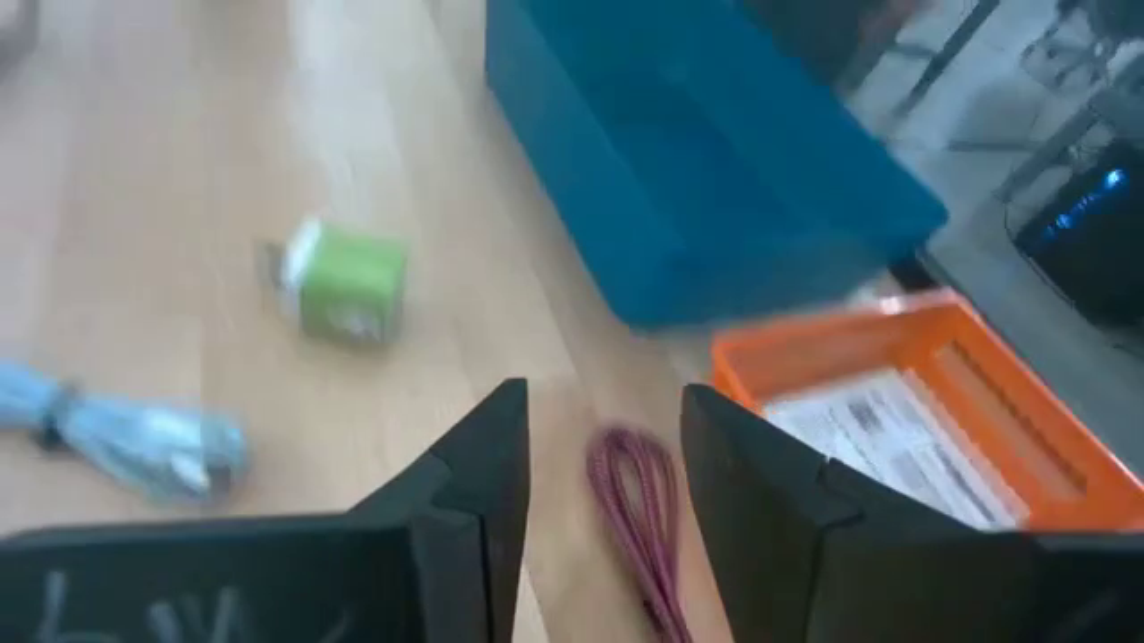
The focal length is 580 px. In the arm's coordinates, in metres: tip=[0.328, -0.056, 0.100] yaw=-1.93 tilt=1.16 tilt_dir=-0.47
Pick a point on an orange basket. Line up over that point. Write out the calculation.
Orange basket: pixel (919, 336)
Where the gripper would land: (519, 611)
Gap right in the picture ≈ 0.179 m
Gap up in the picture ≈ 0.125 m
Picture right, in the arm's axes = (cos(yaw), sin(yaw)) = (cos(-1.93), sin(-1.93)) = (-0.352, -0.936)
Picture up, in the arm's axes = (-sin(yaw), cos(yaw)) = (0.936, -0.352)
Move = gap right × picture right + gap up × picture up = 0.179 × (-0.352, -0.936) + 0.125 × (0.936, -0.352) = (0.054, -0.212) m
Goal = tip + move = (0.328, -0.056) + (0.054, -0.212) = (0.382, -0.268) m
Distance to move = √(0.054² + (-0.212)²) = 0.219 m
Lined up before moving (within 0.02 m)? 0.219 ≥ 0.02, so no
